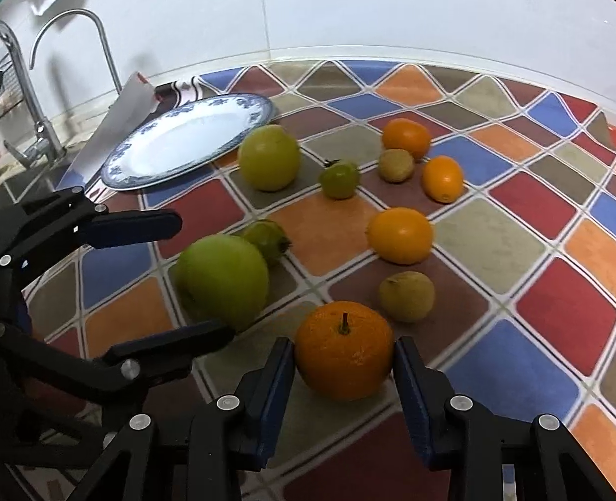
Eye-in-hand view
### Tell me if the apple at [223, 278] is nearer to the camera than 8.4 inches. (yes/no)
Yes

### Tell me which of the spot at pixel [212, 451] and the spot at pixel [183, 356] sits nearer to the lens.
spot at pixel [212, 451]

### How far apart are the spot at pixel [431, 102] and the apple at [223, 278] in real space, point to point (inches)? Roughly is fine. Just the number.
14

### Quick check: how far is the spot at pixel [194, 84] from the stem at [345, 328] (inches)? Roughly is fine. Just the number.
18

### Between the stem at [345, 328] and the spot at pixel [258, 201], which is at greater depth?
spot at pixel [258, 201]

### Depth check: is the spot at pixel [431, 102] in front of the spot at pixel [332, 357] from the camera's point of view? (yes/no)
No

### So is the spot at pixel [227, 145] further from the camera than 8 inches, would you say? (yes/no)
Yes

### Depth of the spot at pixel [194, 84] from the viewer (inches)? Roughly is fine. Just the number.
16

